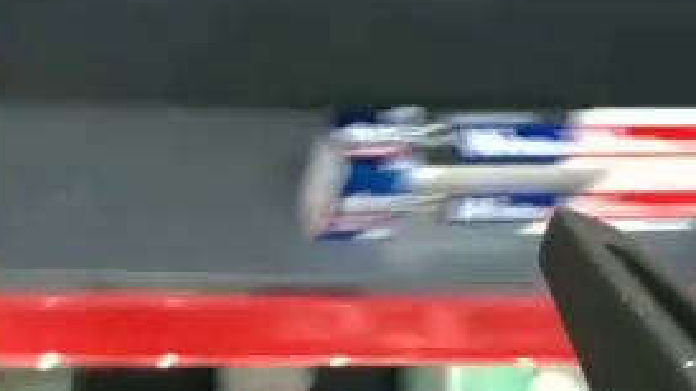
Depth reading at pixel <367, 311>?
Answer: 426 millimetres
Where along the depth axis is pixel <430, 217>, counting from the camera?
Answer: 449 millimetres
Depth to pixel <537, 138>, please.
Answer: 450 millimetres
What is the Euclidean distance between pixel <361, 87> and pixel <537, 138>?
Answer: 141 millimetres
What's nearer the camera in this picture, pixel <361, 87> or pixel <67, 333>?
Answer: Pixel <67, 333>
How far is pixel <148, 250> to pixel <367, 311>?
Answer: 113 millimetres
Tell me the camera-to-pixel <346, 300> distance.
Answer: 422 millimetres
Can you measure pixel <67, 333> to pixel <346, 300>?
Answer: 140 millimetres
